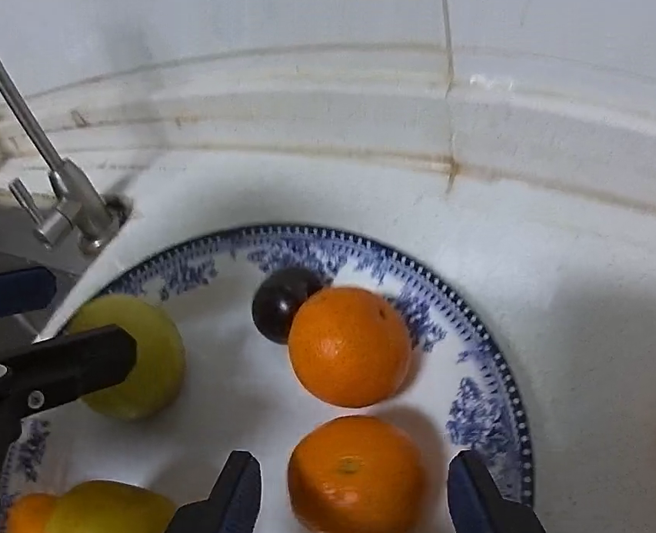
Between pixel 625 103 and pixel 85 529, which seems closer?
pixel 85 529

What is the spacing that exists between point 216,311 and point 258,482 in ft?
0.327

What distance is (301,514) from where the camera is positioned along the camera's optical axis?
11.6 centimetres

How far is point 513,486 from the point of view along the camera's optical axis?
4.63 inches

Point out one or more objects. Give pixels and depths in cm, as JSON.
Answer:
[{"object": "dark plum", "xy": [280, 306], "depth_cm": 16.9}, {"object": "blue-patterned white plate", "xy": [471, 406], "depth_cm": 14.0}]

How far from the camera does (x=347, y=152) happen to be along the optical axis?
0.264m

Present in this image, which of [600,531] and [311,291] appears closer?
[600,531]

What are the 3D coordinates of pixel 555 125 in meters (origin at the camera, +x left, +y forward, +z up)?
(-0.102, 0.193, 0.068)

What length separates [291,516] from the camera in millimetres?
134

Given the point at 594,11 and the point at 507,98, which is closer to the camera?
the point at 594,11

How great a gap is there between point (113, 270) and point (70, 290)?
0.054 meters

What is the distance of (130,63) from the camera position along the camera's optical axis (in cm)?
30.0

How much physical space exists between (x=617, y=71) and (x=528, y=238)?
89 millimetres

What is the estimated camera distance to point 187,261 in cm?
21.6

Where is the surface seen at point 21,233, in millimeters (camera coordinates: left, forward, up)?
(264, 350, 38)

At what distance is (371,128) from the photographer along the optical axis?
24.5cm

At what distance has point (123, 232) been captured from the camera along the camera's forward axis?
27.2 cm

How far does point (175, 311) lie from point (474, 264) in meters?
0.131
